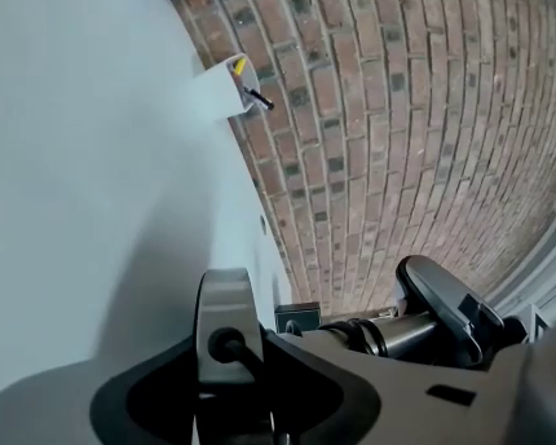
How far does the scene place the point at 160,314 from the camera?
120 mm

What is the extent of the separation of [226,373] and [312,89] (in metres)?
0.492

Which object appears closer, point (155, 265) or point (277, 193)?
point (155, 265)

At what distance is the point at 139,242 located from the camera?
0.385ft

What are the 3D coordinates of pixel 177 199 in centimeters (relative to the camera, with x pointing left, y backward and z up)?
(9.9, -17.8, 2.4)

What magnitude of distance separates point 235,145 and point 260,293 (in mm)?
339

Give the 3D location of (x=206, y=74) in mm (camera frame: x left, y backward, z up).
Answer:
(102, -263, 242)

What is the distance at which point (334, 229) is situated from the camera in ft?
2.289

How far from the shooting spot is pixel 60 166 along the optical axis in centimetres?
6.6

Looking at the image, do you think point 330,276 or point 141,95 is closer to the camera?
point 141,95

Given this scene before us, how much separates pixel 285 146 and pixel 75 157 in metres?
0.456

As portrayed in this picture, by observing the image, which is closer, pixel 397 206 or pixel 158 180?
pixel 158 180

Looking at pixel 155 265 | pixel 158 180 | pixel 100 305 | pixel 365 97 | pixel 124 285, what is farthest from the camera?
pixel 365 97

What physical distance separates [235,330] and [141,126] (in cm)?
18.4

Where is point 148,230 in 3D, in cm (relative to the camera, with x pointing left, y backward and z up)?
(10.0, -13.0, -0.5)

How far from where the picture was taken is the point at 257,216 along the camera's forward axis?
49.7cm

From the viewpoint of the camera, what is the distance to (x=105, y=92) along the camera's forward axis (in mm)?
102

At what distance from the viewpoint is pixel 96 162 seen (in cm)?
9.2

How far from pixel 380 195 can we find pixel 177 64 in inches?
24.14

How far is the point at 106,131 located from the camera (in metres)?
0.102

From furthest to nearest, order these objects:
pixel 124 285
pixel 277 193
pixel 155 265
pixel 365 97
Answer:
pixel 277 193 → pixel 365 97 → pixel 155 265 → pixel 124 285

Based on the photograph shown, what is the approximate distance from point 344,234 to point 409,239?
29.6 cm

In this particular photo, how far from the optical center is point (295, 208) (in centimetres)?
62.6
